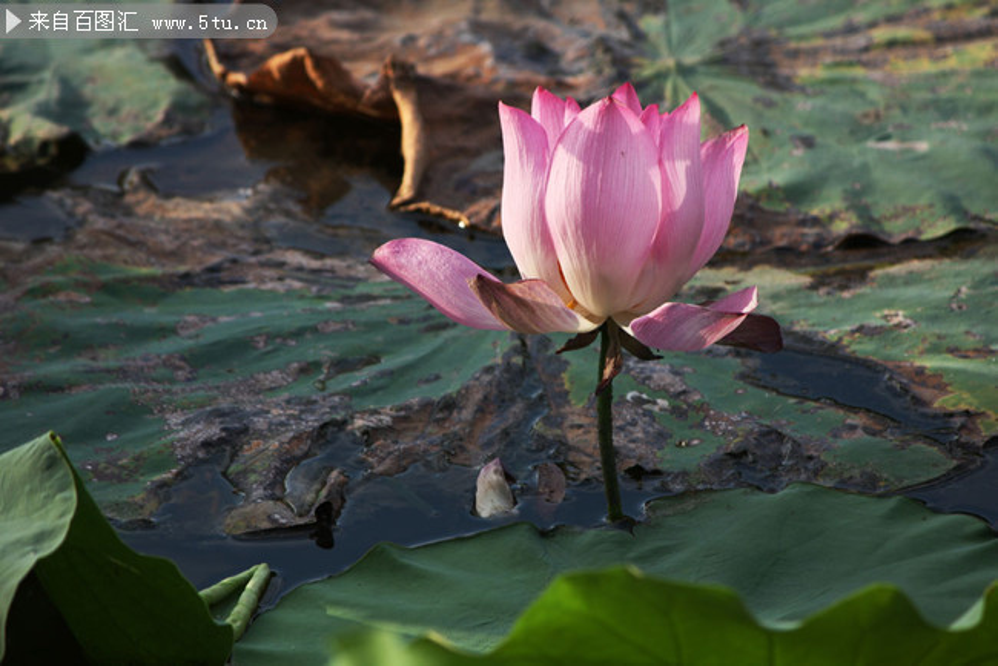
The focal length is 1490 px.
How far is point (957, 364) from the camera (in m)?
1.106
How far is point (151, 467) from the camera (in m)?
1.048
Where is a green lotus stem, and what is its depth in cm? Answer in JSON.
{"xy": [607, 431], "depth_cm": 92.0}
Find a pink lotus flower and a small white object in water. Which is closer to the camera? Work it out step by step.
Pink lotus flower: pixel (599, 229), depth: about 85.1 cm
Small white object in water: pixel (493, 491), depth: about 103.3 cm
Depths: 85.1 < 103.3
Closer: pink lotus flower
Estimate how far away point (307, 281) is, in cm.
133.5
